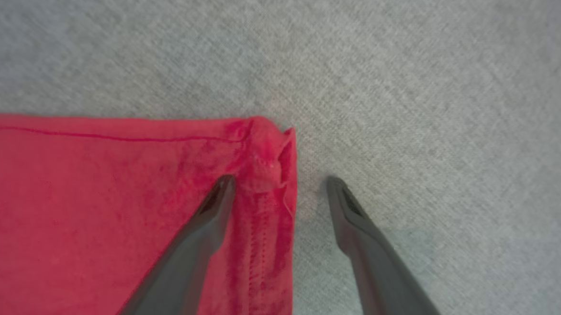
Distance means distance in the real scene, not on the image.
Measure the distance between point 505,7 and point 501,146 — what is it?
5.8 centimetres

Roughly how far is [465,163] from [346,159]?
5.6 centimetres

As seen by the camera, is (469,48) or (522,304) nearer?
(469,48)

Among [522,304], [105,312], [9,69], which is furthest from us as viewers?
[522,304]

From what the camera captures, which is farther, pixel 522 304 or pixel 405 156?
pixel 522 304

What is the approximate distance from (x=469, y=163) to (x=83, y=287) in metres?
0.172

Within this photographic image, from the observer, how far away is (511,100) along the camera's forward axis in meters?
0.101

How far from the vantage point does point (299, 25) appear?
0.079m

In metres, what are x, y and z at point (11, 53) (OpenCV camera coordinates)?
(-0.085, -0.033, 0.066)

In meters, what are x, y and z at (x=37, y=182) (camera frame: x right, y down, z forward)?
(-0.089, 0.009, 0.079)

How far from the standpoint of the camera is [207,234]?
68mm

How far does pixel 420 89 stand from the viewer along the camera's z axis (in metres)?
0.092

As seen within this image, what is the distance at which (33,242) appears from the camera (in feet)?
0.272

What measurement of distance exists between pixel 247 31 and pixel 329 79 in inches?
1.27

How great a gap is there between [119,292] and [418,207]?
0.433 ft

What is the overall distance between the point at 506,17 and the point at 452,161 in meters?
0.062

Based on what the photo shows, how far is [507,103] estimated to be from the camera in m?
0.101

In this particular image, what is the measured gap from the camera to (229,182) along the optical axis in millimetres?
85

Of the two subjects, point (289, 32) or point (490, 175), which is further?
point (490, 175)

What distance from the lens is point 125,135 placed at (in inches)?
3.18

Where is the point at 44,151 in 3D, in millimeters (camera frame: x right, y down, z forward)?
(-85, -2, 78)

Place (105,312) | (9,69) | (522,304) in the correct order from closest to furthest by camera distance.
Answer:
(9,69), (105,312), (522,304)

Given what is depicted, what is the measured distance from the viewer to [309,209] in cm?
9.5
